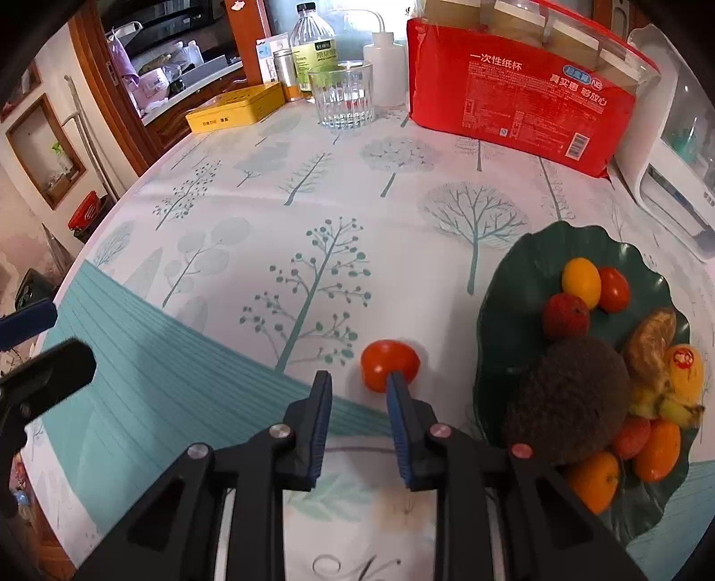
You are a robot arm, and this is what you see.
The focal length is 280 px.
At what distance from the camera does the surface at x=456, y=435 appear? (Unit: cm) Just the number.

7.3

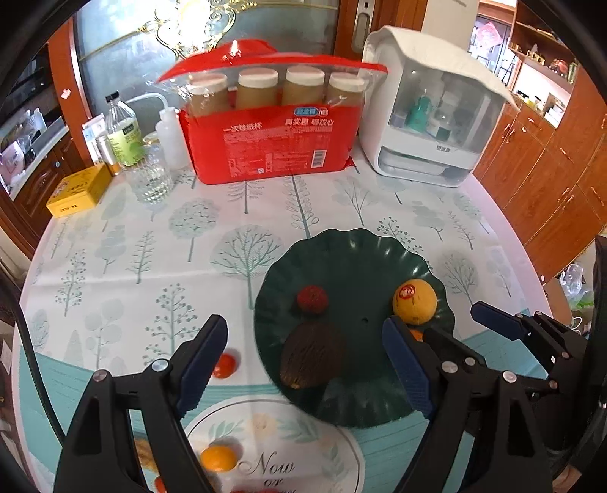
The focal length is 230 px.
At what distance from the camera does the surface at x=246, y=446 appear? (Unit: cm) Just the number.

17.7

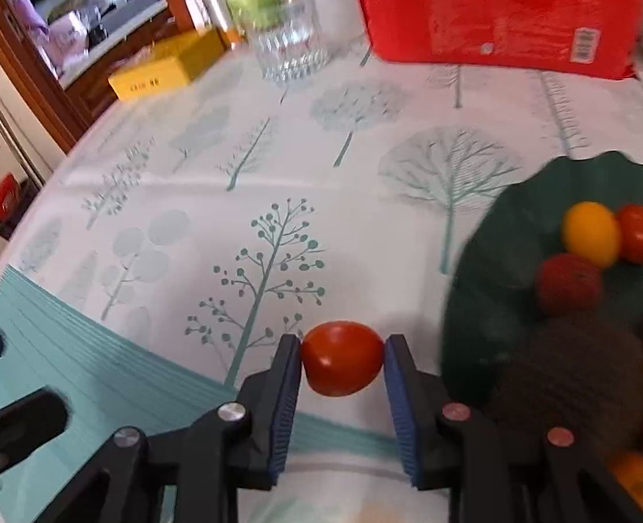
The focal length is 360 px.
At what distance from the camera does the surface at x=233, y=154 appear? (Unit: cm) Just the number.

28.5

